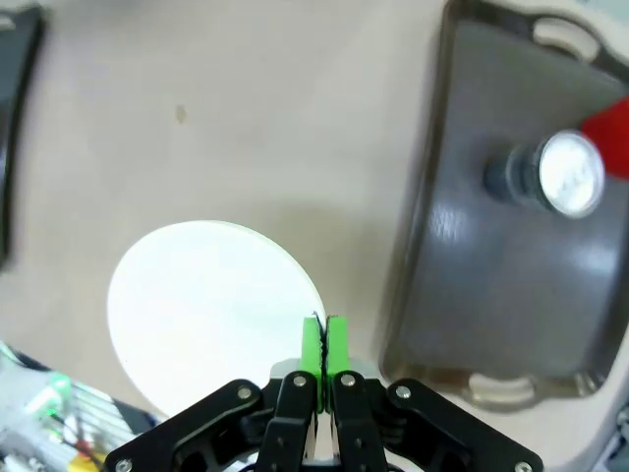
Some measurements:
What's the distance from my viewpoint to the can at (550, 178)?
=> The depth is 18.5 cm.
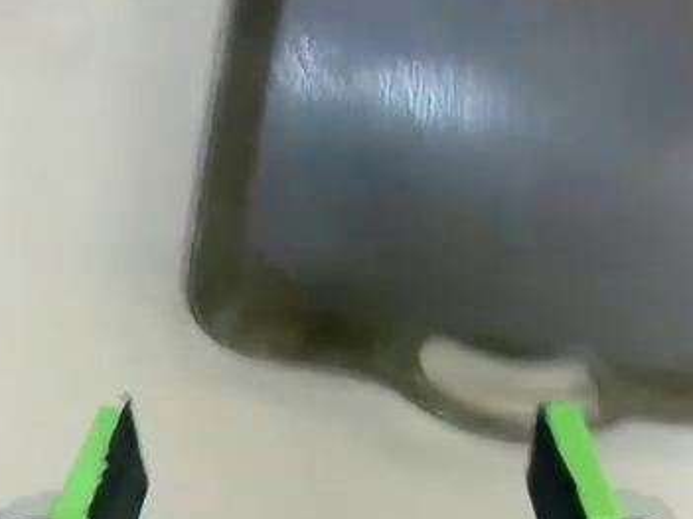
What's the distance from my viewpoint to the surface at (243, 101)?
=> The depth is 27.3 cm.
